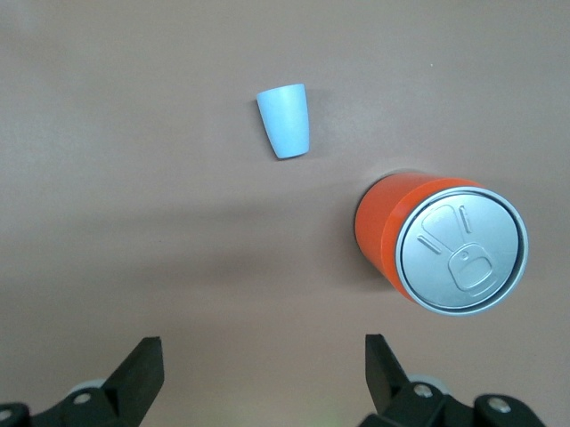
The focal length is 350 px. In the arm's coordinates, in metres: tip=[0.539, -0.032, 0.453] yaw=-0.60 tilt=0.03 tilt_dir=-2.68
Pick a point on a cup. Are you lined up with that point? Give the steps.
Cup: pixel (285, 120)
Where the gripper would land: (282, 212)
Offset right in the picture ≈ 0.007 m
Offset up in the picture ≈ 0.150 m
Picture right, in the arm's axes = (cos(yaw), sin(yaw)) = (cos(-0.60), sin(-0.60)) = (0.825, -0.565)
Picture up, in the arm's axes = (-sin(yaw), cos(yaw)) = (0.565, 0.825)
Move = offset right · picture right + offset up · picture up = 0.007 · (0.825, -0.565) + 0.150 · (0.565, 0.825) = (0.091, 0.120) m
Target = tip + move = (0.539, -0.032) + (0.091, 0.120) = (0.630, 0.088) m
Length of the move = √(0.091² + 0.120²) = 0.151 m
Lined up (within 0.02 m)? 0.151 ≥ 0.02, so no
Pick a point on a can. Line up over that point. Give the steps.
Can: pixel (441, 245)
Where the gripper would land: (282, 212)
Offset right in the picture ≈ 0.197 m
Offset up in the picture ≈ -0.017 m
Picture right, in the arm's axes = (cos(yaw), sin(yaw)) = (cos(-0.60), sin(-0.60)) = (0.825, -0.565)
Picture up, in the arm's axes = (-sin(yaw), cos(yaw)) = (0.565, 0.825)
Move = offset right · picture right + offset up · picture up = 0.197 · (0.825, -0.565) + (-0.017) · (0.565, 0.825) = (0.153, -0.125) m
Target = tip + move = (0.539, -0.032) + (0.153, -0.125) = (0.692, -0.157) m
Length of the move = √(0.153² + (-0.125)²) = 0.198 m
Lined up before the move (within 0.02 m)? 0.198 ≥ 0.02, so no
